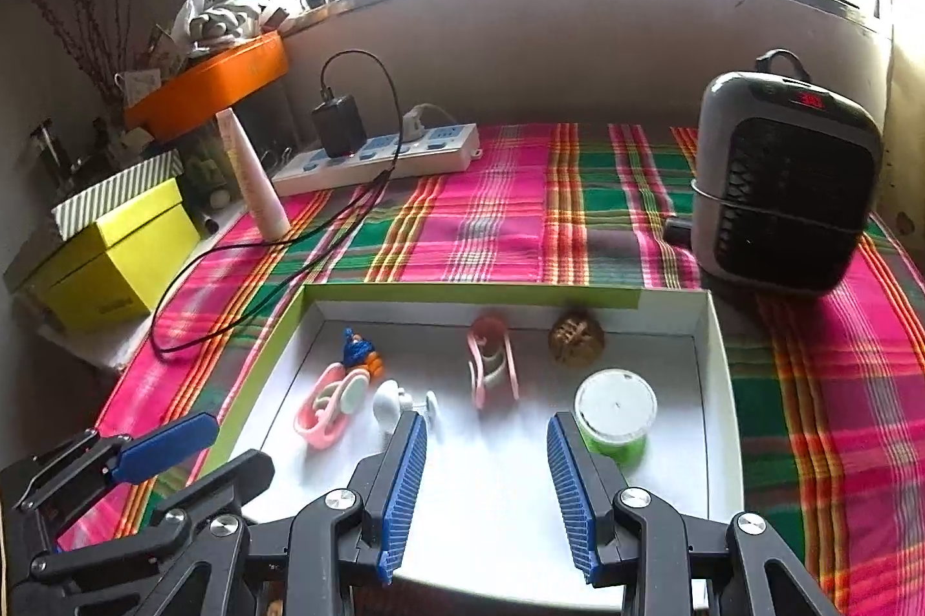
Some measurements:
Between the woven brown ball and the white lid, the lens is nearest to the white lid.
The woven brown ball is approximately 2.9 cm in width.
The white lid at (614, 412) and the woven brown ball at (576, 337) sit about 4.8 cm from each other.
